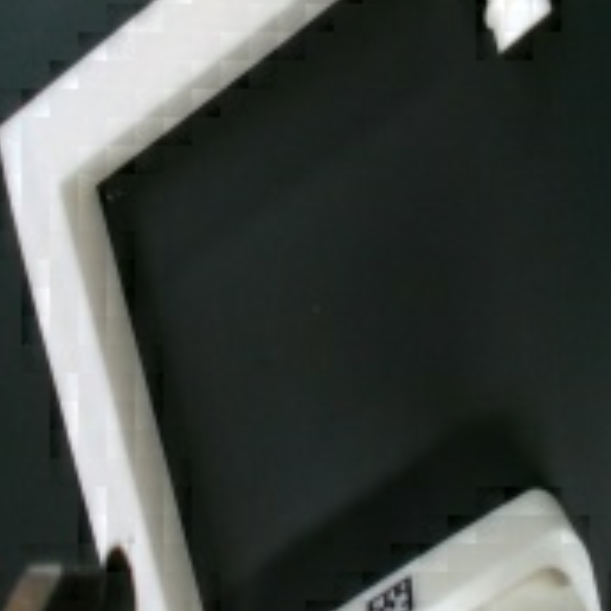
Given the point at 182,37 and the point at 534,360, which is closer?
the point at 182,37

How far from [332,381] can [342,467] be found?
22mm

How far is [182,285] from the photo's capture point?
248 millimetres

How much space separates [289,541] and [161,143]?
0.112 meters

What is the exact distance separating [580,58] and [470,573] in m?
0.125

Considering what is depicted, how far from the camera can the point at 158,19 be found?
8.24 inches

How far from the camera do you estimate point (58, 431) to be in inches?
10.17

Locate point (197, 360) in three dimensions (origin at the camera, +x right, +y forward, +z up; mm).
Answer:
(-47, 249, -14)

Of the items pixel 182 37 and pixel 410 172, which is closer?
pixel 182 37

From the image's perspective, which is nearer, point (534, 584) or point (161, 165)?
point (534, 584)

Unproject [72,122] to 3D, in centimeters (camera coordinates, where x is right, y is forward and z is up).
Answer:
(-8.7, 21.7, 3.8)

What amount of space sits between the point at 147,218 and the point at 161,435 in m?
0.054

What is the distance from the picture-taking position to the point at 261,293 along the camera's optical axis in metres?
0.244

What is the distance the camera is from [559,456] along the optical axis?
23.3 centimetres

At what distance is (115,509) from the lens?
0.742ft

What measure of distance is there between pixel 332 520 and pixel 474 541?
6.1cm

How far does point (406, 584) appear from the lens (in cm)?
23.4

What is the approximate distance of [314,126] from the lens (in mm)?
237

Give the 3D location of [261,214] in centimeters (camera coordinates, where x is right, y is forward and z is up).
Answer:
(-1.9, 24.2, 2.2)

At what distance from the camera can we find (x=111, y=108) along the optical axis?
0.215 meters

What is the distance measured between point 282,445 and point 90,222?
0.095 metres
